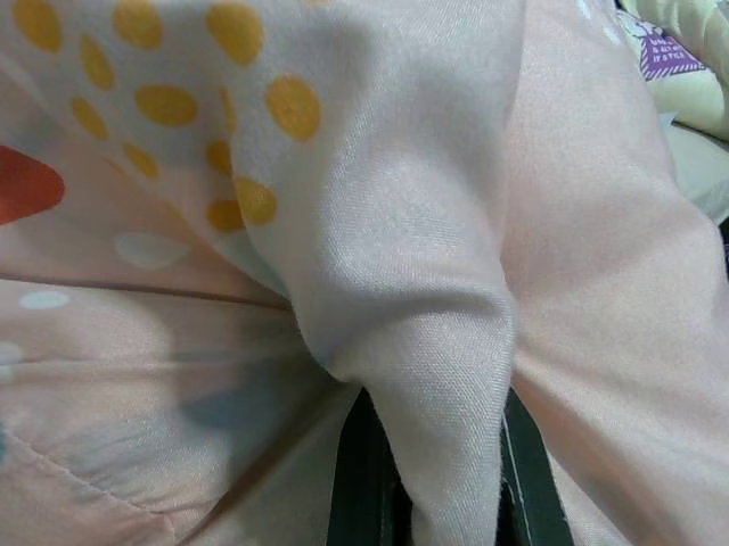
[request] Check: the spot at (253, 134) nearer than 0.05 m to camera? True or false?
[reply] false
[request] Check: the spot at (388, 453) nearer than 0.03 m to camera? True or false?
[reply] false
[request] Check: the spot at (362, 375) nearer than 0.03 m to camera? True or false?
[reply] false
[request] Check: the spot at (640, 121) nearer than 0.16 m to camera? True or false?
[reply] true
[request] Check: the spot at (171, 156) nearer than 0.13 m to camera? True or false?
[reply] true
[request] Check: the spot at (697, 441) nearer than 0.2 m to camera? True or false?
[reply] true
